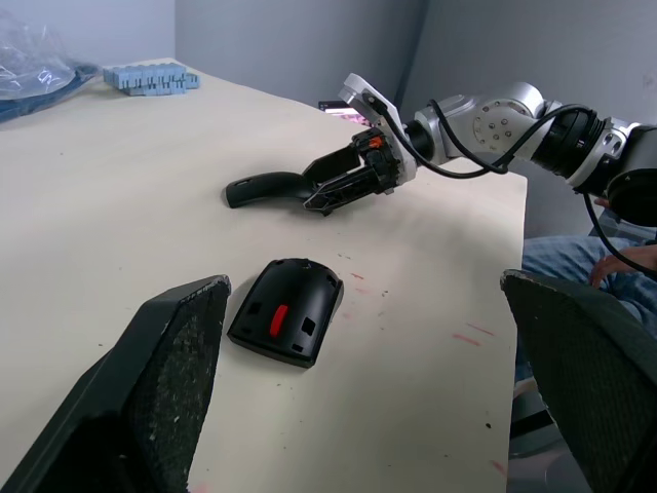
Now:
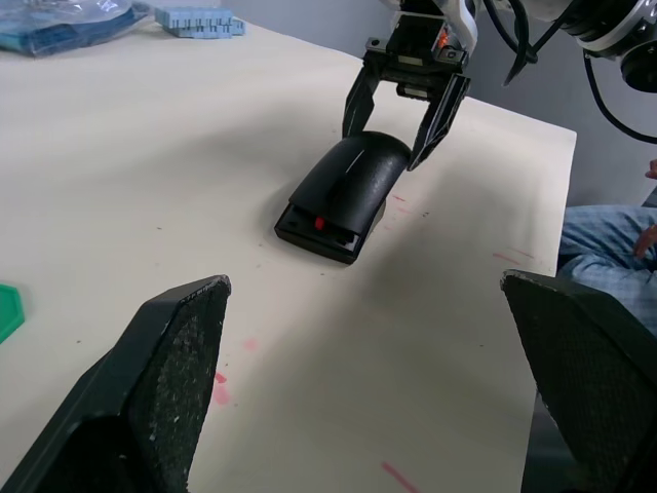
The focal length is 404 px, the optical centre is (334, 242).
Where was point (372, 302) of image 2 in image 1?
[332, 414]
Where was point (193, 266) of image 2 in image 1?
hidden
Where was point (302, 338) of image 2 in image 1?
[259, 473]
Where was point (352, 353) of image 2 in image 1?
[313, 486]
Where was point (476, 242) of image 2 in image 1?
[437, 322]
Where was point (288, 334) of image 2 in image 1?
[244, 469]
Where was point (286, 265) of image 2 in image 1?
[242, 377]
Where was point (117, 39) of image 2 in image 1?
[63, 102]
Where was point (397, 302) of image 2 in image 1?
[359, 410]
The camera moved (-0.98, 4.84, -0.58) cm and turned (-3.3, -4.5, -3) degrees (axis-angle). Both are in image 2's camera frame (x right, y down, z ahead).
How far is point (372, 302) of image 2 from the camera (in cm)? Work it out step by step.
In image 1: (332, 414)
Lens distortion: small
With the camera's turn undone = (332, 414) rotated by (3.3, 4.5, 3) degrees = (355, 388)
Parallax in y = 388 - 302 = 86 px
Pixels from centre = 388 - 242 = 146 px
Depth = (focal length × move down - pixels from centre × move ahead) / parallax = (404 × 4.84 - 146 × (-0.58)) / 86 = (1955.36 - (-84.68)) / 86 = 2040.04 / 86 = 23.7 cm
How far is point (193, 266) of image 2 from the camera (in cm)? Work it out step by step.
In image 1: hidden, so can't triangulate
Depth ≈ 23.0 cm
